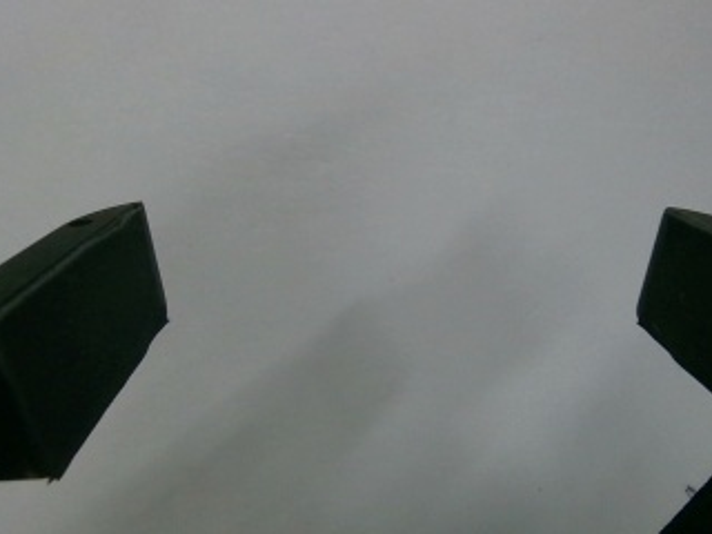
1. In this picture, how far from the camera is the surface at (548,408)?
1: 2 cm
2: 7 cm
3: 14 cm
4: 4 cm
3
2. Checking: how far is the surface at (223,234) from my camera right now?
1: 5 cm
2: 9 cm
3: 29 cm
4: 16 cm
4
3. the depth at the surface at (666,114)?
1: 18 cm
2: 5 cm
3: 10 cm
1
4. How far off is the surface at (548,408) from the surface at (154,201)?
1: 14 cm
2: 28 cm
1
